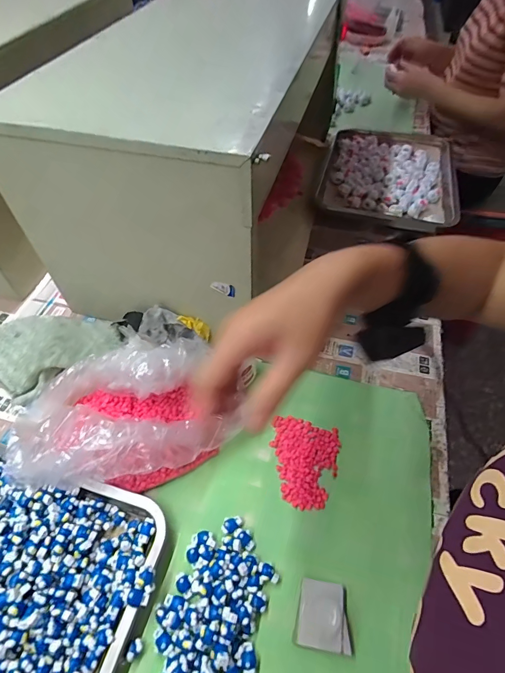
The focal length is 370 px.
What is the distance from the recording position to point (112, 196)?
379 millimetres

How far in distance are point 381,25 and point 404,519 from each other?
1.01 meters

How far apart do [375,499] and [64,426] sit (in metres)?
0.33

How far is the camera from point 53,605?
32.9 centimetres

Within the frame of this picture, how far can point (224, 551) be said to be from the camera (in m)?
0.36

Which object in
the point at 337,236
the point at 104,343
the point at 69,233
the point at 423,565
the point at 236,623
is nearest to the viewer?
the point at 236,623

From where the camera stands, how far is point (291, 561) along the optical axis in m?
0.37

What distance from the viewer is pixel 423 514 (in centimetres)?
38.9

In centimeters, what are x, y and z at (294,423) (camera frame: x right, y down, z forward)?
(5.0, 10.5, 45.0)

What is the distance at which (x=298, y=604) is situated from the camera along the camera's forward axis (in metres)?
0.34

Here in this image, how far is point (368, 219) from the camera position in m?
0.61

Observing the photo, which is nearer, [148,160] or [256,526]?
[148,160]

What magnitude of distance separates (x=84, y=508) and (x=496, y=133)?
90.9cm

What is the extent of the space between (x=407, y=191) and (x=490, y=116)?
0.20 metres

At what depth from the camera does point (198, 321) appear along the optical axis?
19.41 inches

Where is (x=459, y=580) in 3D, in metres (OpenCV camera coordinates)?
(0.124, 0.146, 0.223)

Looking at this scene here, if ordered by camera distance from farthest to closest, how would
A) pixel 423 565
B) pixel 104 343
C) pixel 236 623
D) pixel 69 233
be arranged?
1. pixel 104 343
2. pixel 69 233
3. pixel 423 565
4. pixel 236 623

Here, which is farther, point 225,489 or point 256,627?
point 225,489

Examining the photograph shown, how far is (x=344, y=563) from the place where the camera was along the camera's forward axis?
364mm

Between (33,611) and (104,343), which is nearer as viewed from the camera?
(33,611)

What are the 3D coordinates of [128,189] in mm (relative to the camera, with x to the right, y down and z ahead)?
(-123, -145, 368)

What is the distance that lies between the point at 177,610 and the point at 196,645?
0.110 ft

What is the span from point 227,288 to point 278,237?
23.5 centimetres
